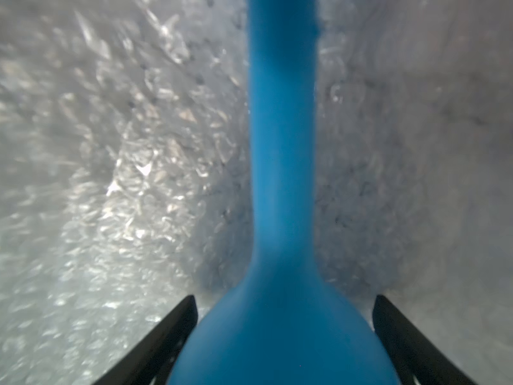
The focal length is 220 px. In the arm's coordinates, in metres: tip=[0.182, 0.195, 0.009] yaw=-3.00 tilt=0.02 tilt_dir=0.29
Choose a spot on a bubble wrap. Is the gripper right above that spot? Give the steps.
Bubble wrap: pixel (459, 179)
Spot straight below the gripper: (287, 305)
Error right in the picture ≈ 0.057 m
Error up in the picture ≈ 0.059 m
Picture right, in the arm's axes = (cos(yaw), sin(yaw)) = (cos(-3.00), sin(-3.00)) = (-0.990, -0.141)
Picture up, in the arm's axes = (-sin(yaw), cos(yaw)) = (0.141, -0.990)
Move = error right × picture right + error up × picture up = 0.057 × (-0.990, -0.141) + 0.059 × (0.141, -0.990) = (-0.048, -0.066) m
Goal = tip + move = (0.182, 0.195) + (-0.048, -0.066) = (0.134, 0.129) m
Length of the move = √((-0.048)² + (-0.066)²) = 0.082 m
Lined up (within 0.02 m)? 0.082 ≥ 0.02, so no
